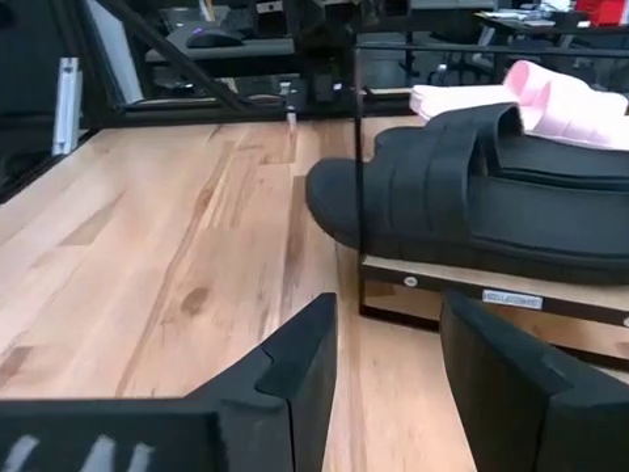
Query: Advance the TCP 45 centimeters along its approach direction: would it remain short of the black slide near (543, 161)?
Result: no
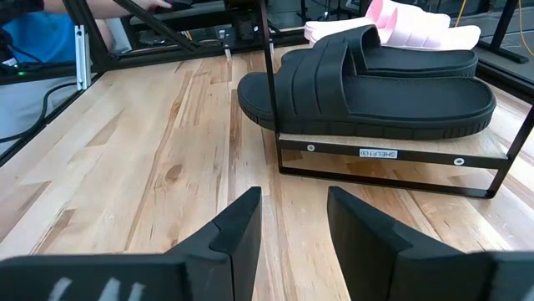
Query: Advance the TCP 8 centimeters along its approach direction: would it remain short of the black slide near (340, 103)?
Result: yes
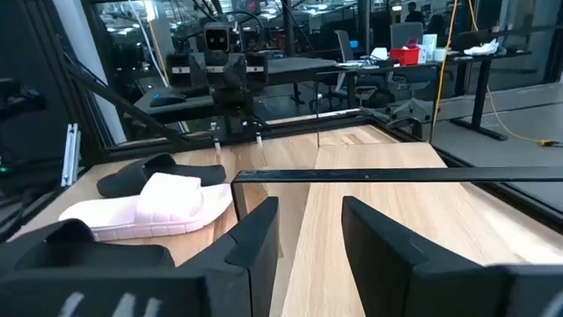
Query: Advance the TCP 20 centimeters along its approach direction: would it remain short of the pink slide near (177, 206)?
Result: yes
